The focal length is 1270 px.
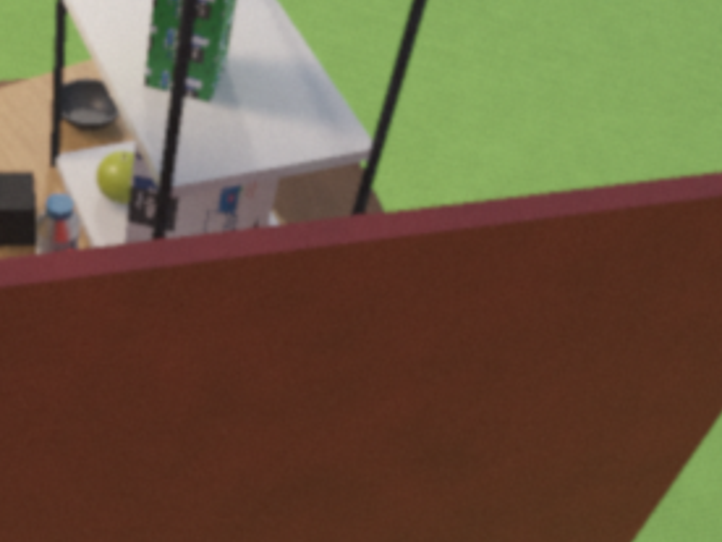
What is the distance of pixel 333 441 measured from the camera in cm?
87.1

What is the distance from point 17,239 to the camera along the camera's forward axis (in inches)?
54.50

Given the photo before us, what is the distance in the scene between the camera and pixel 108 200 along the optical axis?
1.450 m

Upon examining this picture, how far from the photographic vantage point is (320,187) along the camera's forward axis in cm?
156.1

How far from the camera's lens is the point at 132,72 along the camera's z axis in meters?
1.235

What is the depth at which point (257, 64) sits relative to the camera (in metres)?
1.282

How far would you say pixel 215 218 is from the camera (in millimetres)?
1334
